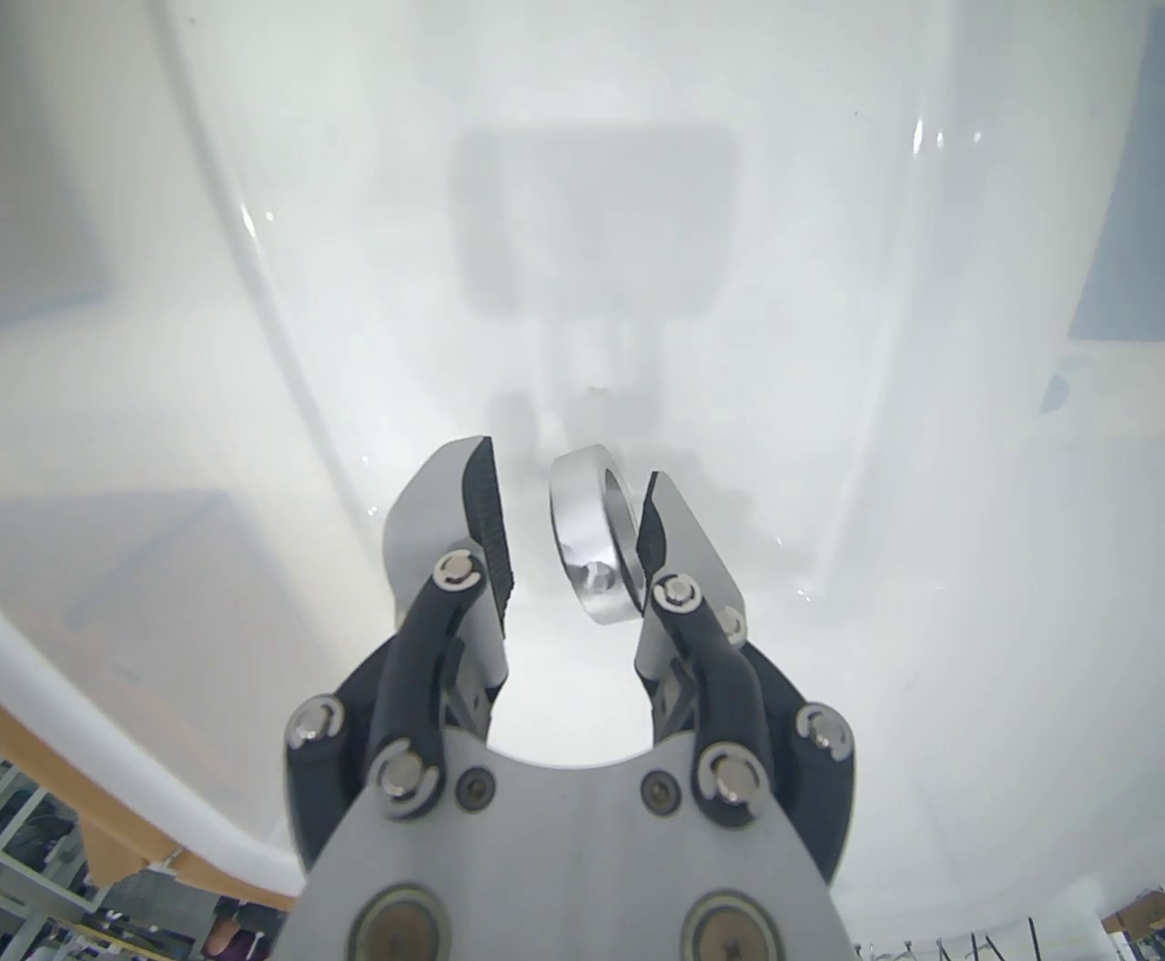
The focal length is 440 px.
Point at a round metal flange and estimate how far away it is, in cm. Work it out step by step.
Position in the image: (592, 519)
Endpoints: (576, 450), (616, 621)
Size in pixels = √((616 - 576)² + (621 - 450)²) = 176 px
Physical size ≈ 5.1 cm
Distance = focal length · physical size / size in pixels = 440 · 5.1 / 176 = 12.8 cm
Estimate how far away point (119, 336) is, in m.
0.137
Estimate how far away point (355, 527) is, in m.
0.171
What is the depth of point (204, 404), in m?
0.148
